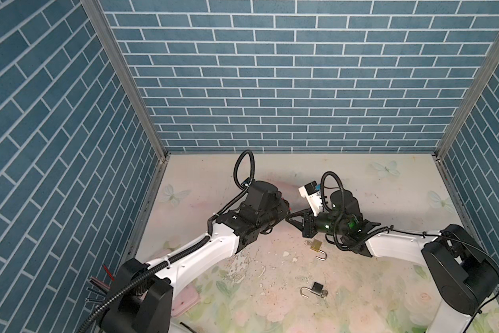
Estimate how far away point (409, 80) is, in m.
1.010
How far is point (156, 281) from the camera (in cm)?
43.6
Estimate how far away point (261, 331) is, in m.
0.805
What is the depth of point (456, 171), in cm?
117.7
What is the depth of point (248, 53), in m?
0.939
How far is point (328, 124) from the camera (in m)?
1.162
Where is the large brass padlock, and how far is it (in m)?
(316, 245), 0.961 m
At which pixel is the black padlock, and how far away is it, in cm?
(318, 289), 86.8 cm
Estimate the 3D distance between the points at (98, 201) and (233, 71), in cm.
58.0
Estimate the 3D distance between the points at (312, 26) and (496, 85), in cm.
62.6
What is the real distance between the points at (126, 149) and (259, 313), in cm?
70.4
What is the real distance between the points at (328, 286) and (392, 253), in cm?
31.2
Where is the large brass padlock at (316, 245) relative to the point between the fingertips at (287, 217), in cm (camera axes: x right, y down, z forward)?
9.4, 10.2, 9.1
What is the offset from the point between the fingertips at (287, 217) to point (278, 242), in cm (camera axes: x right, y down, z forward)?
-3.2, 9.6, 10.7
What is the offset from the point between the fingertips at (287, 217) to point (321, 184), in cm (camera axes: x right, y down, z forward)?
9.2, -10.0, -9.0
